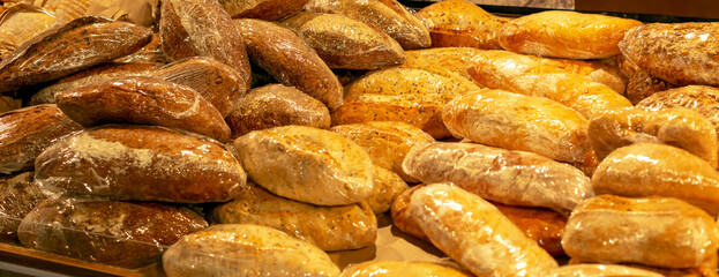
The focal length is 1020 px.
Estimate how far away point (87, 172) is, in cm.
138.1
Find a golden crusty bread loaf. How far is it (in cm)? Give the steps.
Location: (543, 82)
Edge pixels: (472, 61), (631, 105)
Apparent size = √((631 − 472)² + (105 − 61)²) = 165 px
Physical size ≈ 27.7 cm
Depth = focal length × physical size ÷ apparent size = 1020 × 27.7 ÷ 165 = 171.2 cm
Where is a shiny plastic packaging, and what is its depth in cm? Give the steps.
Location: (141, 165)
Edge pixels: (37, 161), (245, 174)
Apparent size = √((245 − 37)² + (174 − 161)²) = 208 px
Physical size ≈ 28.2 cm
Depth = focal length × physical size ÷ apparent size = 1020 × 28.2 ÷ 208 = 138.3 cm
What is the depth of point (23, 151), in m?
1.470
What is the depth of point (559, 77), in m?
1.704
